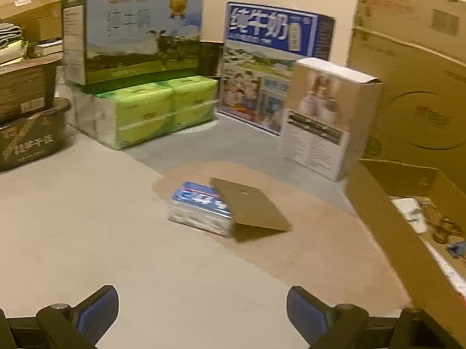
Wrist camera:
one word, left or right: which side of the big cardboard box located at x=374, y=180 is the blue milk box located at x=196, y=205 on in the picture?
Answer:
left
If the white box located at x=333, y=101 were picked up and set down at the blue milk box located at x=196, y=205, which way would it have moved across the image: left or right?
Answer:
left
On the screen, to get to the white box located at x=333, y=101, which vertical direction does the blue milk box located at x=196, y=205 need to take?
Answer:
up
